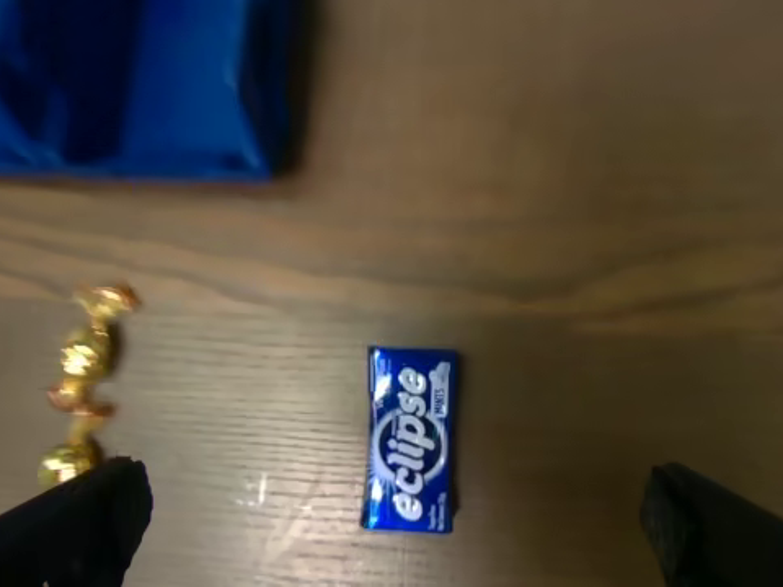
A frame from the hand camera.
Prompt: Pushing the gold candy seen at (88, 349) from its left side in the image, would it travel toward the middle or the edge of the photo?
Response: The middle

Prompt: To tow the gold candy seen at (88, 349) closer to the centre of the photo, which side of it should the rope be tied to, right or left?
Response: Right

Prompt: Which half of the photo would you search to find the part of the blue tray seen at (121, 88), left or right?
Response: Left

